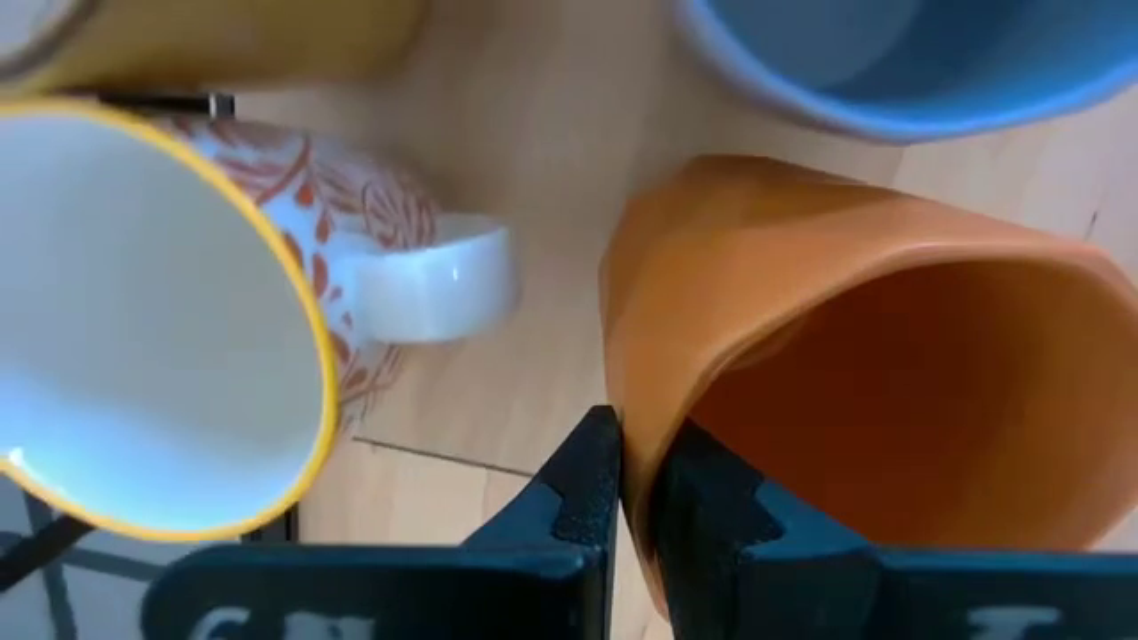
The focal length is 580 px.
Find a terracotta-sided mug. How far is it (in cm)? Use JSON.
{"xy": [232, 258], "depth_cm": 10.0}
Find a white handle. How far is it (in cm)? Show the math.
Position in the image: (436, 292)
Endpoints: (354, 297), (514, 262)
Apparent size = √((514 − 354)² + (297 − 262)²) = 164 px
Real size ≈ 3.1 cm
Distance = focal length × real size / apparent size = 580 × 3.1 / 164 = 11.0 cm
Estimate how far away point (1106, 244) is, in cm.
21.2
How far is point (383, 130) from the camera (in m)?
0.187
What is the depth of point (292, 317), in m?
0.102
